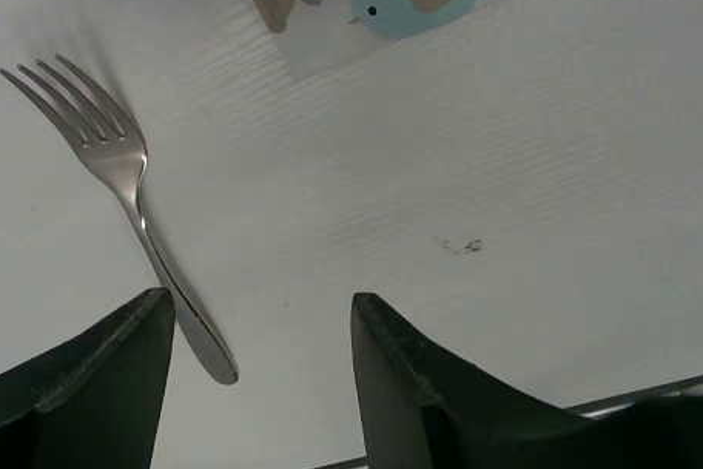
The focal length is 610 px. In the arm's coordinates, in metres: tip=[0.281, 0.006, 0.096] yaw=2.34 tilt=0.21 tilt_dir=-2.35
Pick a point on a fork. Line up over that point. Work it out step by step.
Fork: at (93, 122)
Going straight down, the gripper lands at: (270, 140)
Error right in the picture ≈ -0.061 m
Error up in the picture ≈ 0.007 m
Picture right, in the arm's axes = (cos(yaw), sin(yaw)) = (cos(2.34), sin(2.34)) = (-0.696, 0.718)
Picture up, in the arm's axes = (-sin(yaw), cos(yaw)) = (-0.718, -0.696)
Move = error right * picture right + error up * picture up = -0.061 * (-0.696, 0.718) + 0.007 * (-0.718, -0.696) = (0.037, -0.049) m
Target = tip + move = (0.281, 0.006) + (0.037, -0.049) = (0.318, -0.043) m
Distance to move = sqrt(0.037^2 + (-0.049)^2) = 0.061 m
Lined up before moving (within 0.02 m)? 0.061 >= 0.02, so no
